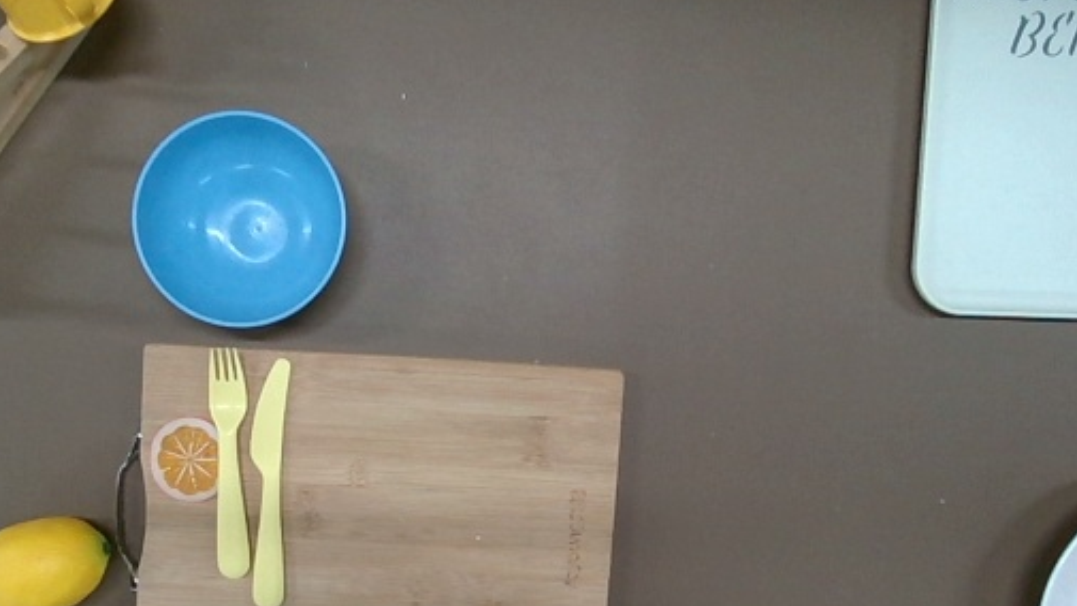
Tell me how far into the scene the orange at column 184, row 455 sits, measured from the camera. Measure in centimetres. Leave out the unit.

56.4

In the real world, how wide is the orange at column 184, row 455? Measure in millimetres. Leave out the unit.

46

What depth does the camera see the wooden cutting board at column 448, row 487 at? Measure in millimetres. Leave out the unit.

571

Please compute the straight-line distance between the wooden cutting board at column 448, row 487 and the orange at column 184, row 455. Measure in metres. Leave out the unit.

0.182

